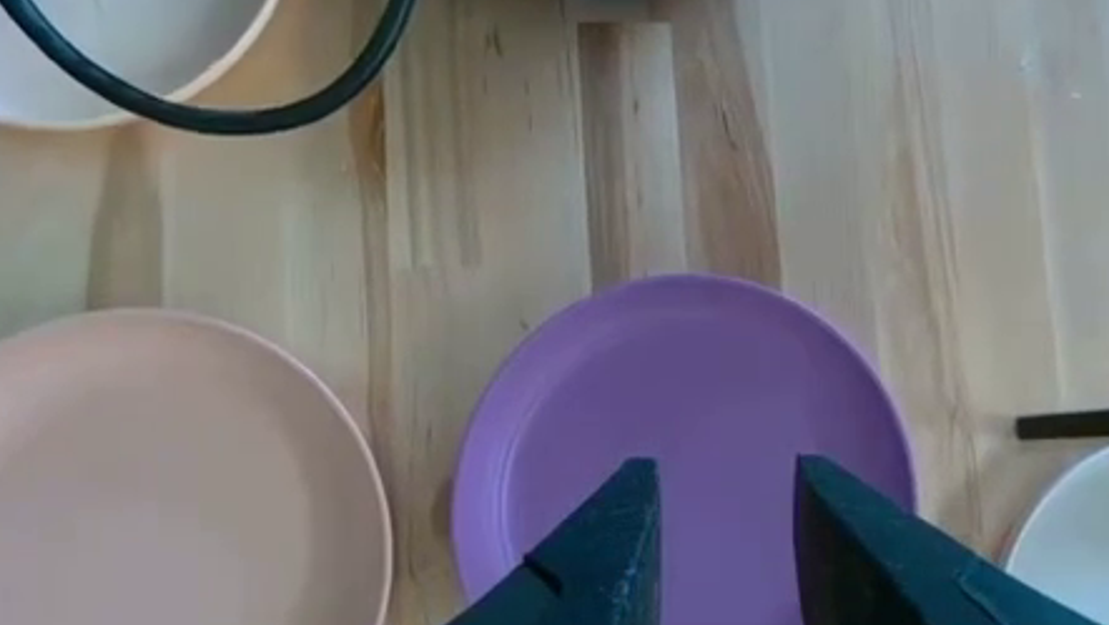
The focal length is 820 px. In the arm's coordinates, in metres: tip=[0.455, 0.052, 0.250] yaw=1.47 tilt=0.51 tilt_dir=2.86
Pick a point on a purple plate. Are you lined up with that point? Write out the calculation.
Purple plate: at (686, 465)
Where the gripper would land: (619, 475)
Gap right in the image ~ 0.030 m
Gap up in the image ~ 0.004 m
Image right, in the arm's axes = (cos(yaw), sin(yaw)) = (cos(1.47), sin(1.47)) = (0.101, 0.995)
Image up, in the arm's axes = (-sin(yaw), cos(yaw)) = (-0.995, 0.101)
Move = gap right * image right + gap up * image up = 0.030 * (0.101, 0.995) + 0.004 * (-0.995, 0.101) = (-0.001, 0.030) m
Goal = tip + move = (0.455, 0.052) + (-0.001, 0.030) = (0.454, 0.082) m
Distance to move = sqrt((-0.001)**2 + 0.030**2) = 0.030 m
Lined up (within 0.02 m)? 0.030 >= 0.02, so no
